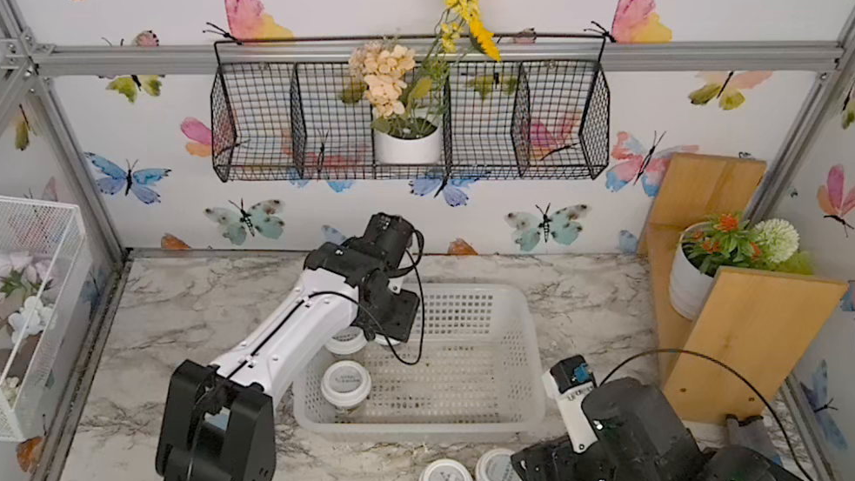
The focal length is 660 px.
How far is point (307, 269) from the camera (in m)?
0.699
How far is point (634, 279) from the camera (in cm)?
120.0
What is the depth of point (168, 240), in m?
1.251
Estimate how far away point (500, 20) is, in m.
0.943
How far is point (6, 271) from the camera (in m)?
0.739
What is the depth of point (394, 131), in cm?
92.6
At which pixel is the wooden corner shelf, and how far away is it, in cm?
(750, 336), 85.8 cm
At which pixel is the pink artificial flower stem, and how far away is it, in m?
(14, 289), 0.766 m
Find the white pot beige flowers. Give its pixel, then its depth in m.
(404, 89), 0.841 m
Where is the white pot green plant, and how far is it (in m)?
(703, 247), 0.943 m
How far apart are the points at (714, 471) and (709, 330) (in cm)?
37.7
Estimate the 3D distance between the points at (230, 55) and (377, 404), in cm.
56.3
